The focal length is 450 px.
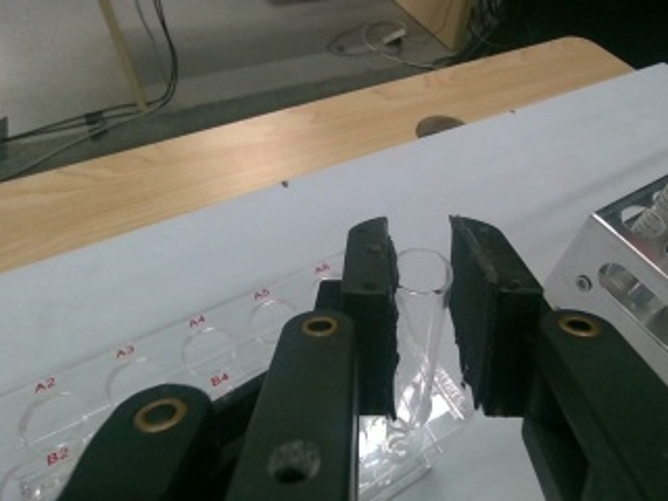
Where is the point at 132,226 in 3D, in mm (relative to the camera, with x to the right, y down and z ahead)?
(-132, -16, 311)

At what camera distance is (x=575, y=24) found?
1095 millimetres

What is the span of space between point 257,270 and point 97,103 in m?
1.539

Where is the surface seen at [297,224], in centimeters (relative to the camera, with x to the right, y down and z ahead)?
(-2.2, -1.6, 28.5)

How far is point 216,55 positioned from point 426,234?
5.578 ft

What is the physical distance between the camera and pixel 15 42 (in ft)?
5.774

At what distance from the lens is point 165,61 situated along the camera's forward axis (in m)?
1.675

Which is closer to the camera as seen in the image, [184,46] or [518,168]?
[518,168]

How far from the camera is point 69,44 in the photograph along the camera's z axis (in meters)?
1.757

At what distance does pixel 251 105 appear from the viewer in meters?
1.540

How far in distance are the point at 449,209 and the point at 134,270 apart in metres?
0.194

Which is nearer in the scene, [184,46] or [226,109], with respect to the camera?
[226,109]

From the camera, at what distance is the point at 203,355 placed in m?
0.156

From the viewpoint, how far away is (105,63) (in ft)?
5.522

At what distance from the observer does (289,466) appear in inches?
1.94

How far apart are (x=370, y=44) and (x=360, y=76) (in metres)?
0.246

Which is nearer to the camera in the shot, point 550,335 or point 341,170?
point 550,335

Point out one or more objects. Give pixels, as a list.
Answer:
- glass test tube (422,314)
